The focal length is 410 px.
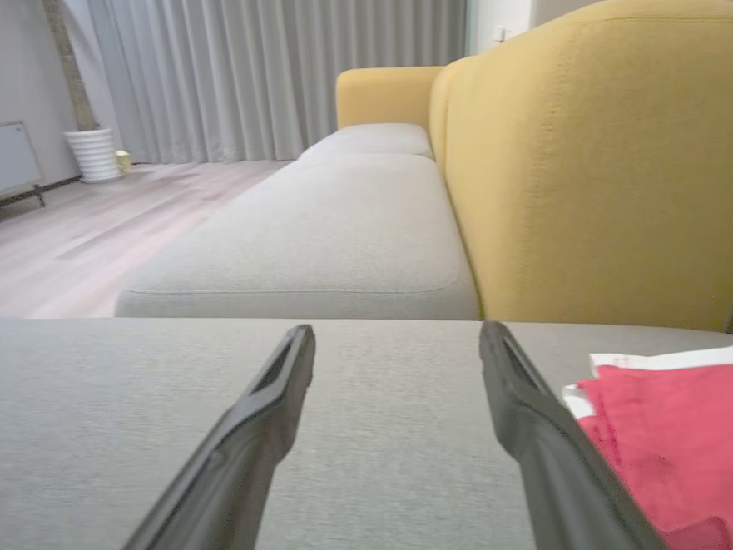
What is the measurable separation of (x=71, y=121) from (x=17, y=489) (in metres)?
3.791

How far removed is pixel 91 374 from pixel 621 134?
1.800 feet

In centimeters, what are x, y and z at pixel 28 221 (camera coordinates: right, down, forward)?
(-183.9, -28.8, 232.0)

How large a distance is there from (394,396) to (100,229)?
2.268 m

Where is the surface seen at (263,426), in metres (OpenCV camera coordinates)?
(-0.019, 0.029, 0.077)

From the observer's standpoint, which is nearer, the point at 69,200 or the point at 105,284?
the point at 105,284

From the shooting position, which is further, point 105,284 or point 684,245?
point 105,284

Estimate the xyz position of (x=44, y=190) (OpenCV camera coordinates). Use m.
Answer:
(-2.258, -0.587, 3.002)

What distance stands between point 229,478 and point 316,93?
3854mm

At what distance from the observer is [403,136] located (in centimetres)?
200.7

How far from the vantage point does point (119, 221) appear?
86.82 inches

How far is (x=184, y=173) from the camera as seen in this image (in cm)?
341.6

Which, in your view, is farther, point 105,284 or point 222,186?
point 222,186

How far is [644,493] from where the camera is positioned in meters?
0.141

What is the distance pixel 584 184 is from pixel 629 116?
2.98 inches

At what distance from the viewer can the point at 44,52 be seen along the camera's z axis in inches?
117.77

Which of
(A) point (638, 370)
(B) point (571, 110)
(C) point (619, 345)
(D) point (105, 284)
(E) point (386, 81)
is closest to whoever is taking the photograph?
(A) point (638, 370)

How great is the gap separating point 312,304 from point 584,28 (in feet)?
1.477

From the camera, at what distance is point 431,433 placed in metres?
0.264

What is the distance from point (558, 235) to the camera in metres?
0.466

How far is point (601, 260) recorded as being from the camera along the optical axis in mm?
462

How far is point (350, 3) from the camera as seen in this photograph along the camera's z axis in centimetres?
329.3

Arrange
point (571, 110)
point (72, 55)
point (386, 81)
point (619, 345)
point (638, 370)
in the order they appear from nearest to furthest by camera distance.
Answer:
point (638, 370) < point (619, 345) < point (571, 110) < point (386, 81) < point (72, 55)
